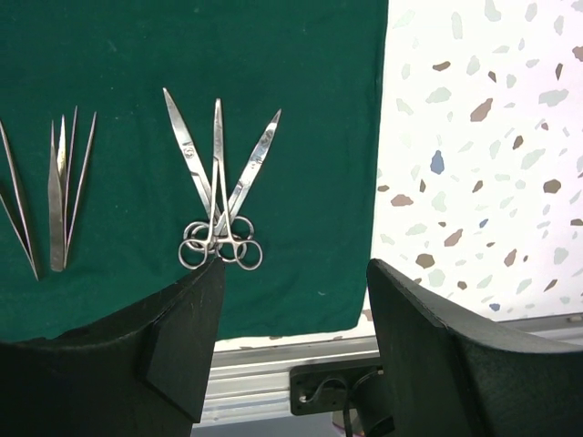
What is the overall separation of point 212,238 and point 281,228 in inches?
2.33

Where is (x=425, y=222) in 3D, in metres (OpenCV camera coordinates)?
(0.118, -0.001, 0.333)

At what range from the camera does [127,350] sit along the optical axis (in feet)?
0.21

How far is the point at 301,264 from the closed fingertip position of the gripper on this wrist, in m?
0.18

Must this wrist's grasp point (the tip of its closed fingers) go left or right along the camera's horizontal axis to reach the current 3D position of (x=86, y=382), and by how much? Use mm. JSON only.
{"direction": "left", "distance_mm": 31}

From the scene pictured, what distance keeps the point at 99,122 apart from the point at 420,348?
0.861 ft

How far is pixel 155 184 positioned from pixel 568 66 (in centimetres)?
34.5

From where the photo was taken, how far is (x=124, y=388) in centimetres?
6.4

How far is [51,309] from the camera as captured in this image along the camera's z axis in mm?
312

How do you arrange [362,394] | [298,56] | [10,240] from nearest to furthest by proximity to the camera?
1. [298,56]
2. [10,240]
3. [362,394]

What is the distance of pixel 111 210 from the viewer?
0.930 ft

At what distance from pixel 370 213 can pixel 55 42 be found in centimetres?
26.3

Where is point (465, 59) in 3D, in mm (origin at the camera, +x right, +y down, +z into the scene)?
(128, -127, 273)

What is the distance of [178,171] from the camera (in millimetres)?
278

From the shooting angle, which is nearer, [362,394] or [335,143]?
[335,143]

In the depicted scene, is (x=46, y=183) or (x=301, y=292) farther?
(x=301, y=292)

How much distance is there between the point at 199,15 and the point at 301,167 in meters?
0.13

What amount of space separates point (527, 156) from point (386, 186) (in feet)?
0.43

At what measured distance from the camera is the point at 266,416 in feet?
1.37

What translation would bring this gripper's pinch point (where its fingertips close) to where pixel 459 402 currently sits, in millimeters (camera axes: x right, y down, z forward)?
(31, 15, -84)

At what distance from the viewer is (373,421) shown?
1.139ft

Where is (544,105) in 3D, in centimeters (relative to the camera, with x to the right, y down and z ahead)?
(20.7, -10.0, 29.8)

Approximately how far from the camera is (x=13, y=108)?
243mm

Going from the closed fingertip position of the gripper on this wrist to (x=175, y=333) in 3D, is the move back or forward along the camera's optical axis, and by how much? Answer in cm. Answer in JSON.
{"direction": "back", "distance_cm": 5.9}

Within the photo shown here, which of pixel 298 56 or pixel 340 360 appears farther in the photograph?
pixel 340 360

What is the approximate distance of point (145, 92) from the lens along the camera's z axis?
0.823ft

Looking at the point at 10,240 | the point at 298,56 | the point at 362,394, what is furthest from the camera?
the point at 362,394
